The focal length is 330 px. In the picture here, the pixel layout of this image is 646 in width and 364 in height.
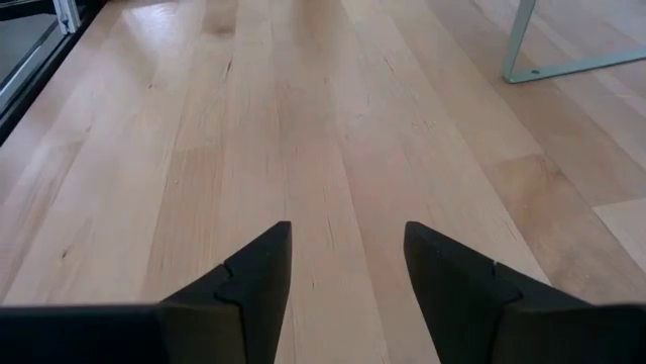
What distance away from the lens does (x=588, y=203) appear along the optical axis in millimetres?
201

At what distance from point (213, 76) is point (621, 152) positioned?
1.174 feet

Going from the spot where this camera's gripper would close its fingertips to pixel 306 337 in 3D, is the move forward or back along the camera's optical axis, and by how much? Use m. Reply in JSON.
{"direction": "forward", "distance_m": 0.065}

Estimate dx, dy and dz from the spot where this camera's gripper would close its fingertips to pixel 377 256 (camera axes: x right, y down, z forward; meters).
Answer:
(0.023, 0.027, 0.089)

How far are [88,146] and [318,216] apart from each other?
0.238 meters

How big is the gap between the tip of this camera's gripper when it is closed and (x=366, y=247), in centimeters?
9.8

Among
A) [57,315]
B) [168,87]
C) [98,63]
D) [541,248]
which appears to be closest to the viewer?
[57,315]

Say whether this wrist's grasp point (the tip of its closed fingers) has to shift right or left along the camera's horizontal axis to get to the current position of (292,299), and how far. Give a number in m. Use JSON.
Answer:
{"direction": "left", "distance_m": 0.027}

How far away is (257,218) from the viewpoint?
227 mm

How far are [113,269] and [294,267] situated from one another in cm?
12.3

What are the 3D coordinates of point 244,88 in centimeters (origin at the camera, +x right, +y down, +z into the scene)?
(-7.7, -9.2, 32.9)

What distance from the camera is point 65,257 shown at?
0.747ft

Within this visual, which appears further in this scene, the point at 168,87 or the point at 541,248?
the point at 168,87

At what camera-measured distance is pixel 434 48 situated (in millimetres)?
330

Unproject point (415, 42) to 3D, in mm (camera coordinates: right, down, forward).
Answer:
(98, -144, 342)

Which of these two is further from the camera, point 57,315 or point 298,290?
point 298,290

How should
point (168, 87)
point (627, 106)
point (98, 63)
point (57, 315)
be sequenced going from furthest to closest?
point (98, 63) > point (168, 87) > point (627, 106) > point (57, 315)

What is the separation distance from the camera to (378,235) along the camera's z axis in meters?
0.207

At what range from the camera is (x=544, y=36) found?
0.318 m

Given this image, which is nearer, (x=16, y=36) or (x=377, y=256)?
(x=377, y=256)

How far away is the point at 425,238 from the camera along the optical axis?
0.091 metres

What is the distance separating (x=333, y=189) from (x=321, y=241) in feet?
0.136

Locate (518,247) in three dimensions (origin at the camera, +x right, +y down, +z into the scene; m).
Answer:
(0.114, 0.039, 0.189)

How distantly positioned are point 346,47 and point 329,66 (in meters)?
0.039

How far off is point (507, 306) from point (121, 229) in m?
0.253

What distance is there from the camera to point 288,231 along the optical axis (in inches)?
3.84

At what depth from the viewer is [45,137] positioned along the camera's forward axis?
324 millimetres
